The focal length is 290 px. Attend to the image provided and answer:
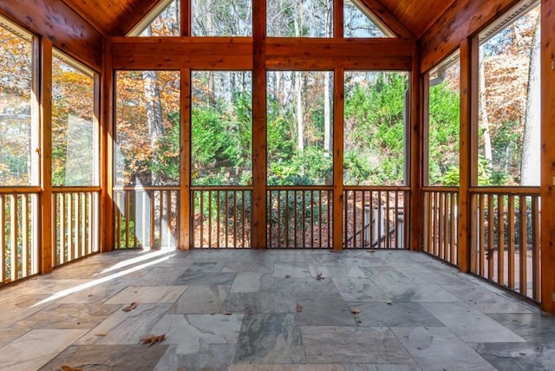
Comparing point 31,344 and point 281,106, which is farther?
point 281,106

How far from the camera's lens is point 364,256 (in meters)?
3.96

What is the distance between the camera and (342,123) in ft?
14.0

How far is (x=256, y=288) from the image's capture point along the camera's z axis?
2699 mm

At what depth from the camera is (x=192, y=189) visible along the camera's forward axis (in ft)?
14.3

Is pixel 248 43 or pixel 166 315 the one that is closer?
pixel 166 315

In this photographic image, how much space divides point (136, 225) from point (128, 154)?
1081mm

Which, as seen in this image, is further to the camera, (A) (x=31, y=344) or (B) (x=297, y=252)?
(B) (x=297, y=252)

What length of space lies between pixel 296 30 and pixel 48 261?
4.42 metres

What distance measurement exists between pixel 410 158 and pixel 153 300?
3854 millimetres

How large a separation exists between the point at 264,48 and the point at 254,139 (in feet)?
4.46

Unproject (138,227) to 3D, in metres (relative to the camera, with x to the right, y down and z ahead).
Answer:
(-2.11, 0.64, 4.34)

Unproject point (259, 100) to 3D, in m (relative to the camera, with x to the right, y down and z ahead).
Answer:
(-0.27, -1.26, 4.29)

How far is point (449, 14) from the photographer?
3.50 meters

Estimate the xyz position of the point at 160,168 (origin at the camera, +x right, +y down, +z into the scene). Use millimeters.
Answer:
(-1772, -257, 4355)

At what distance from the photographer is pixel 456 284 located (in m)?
2.82

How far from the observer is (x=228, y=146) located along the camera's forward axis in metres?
4.38

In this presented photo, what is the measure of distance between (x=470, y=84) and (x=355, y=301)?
2681 mm

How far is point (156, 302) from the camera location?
2.37m

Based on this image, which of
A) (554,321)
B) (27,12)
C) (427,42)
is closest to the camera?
(554,321)

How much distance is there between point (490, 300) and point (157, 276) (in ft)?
10.4

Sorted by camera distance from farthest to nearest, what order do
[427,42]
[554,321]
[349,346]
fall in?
1. [427,42]
2. [554,321]
3. [349,346]

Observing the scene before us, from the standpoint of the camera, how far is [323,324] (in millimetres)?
2004
